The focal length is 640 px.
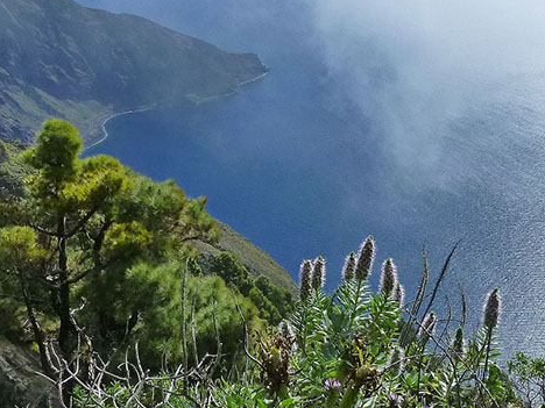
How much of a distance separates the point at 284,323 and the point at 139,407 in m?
0.48

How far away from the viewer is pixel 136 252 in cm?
912

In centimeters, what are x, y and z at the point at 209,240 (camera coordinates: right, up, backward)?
(-102, -56, -1005)

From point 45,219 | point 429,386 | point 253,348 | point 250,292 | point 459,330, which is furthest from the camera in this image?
point 250,292

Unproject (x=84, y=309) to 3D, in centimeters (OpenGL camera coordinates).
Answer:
(-277, -155, -923)

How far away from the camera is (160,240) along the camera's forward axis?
9.32 metres

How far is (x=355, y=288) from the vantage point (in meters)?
1.28

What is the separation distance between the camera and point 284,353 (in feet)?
4.79

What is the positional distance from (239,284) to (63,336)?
13143mm

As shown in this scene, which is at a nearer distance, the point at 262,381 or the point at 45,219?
the point at 262,381

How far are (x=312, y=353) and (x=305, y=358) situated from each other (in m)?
0.10

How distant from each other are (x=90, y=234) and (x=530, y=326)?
23.9m

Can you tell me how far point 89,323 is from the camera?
9.40 meters

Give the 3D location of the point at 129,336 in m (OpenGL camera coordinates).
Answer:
(-1.96, -1.81, -8.66)

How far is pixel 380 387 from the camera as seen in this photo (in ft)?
4.20

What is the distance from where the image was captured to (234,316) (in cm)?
815

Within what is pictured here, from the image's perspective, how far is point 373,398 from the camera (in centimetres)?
115

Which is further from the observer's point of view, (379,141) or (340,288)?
(379,141)

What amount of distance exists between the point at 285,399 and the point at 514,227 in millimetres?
44291

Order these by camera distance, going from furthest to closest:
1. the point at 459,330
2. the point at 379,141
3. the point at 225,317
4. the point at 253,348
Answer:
1. the point at 379,141
2. the point at 225,317
3. the point at 253,348
4. the point at 459,330

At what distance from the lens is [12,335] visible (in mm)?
12689

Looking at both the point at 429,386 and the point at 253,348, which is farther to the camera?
the point at 253,348

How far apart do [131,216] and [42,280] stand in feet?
5.11
